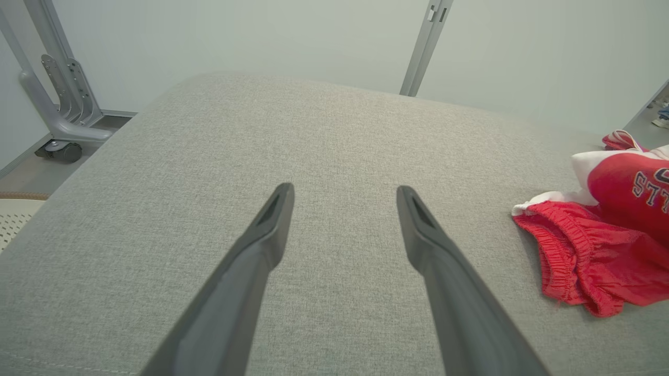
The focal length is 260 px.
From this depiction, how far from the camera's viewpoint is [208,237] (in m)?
0.21

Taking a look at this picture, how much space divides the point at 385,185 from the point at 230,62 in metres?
0.64

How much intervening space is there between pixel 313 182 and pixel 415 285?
0.451ft

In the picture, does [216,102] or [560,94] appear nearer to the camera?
[216,102]

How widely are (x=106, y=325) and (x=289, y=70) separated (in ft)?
2.27

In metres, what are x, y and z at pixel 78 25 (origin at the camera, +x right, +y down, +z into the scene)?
(-0.657, -0.398, 0.611)

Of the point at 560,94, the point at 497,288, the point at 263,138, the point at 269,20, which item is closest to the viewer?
the point at 497,288

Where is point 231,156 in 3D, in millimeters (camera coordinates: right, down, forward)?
(-113, -26, 282)

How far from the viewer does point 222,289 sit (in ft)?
0.21

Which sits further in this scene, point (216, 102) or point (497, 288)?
point (216, 102)

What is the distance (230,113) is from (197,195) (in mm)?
151

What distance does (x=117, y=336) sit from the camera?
16.4cm

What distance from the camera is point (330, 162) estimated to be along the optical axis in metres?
0.29

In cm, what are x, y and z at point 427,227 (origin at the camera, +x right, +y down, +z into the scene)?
(2.9, 1.5, 7.8)

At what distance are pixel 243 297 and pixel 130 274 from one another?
0.18 metres

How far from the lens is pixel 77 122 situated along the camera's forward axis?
0.73 metres

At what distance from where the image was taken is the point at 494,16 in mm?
654

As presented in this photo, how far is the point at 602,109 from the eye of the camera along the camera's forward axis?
828 mm

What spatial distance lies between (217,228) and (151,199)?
7.3 cm

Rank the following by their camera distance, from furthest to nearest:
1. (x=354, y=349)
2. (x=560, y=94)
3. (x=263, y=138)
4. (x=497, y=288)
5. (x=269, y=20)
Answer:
1. (x=560, y=94)
2. (x=269, y=20)
3. (x=263, y=138)
4. (x=497, y=288)
5. (x=354, y=349)

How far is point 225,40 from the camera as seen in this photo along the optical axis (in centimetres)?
66.3

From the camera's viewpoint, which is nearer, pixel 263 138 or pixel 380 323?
pixel 380 323

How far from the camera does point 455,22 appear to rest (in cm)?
66.3
